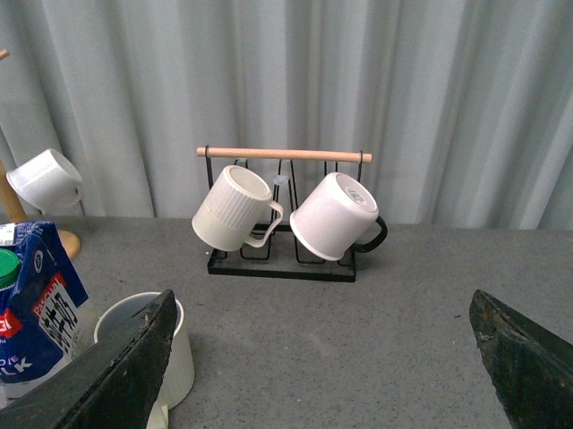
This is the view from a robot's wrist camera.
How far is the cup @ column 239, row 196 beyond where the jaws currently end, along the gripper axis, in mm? 334 millimetres from the fingertips.
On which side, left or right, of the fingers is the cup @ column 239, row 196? Left, that's it.
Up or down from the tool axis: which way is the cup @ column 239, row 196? It's down in the gripper's frame.
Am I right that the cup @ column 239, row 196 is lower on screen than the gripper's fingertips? No.
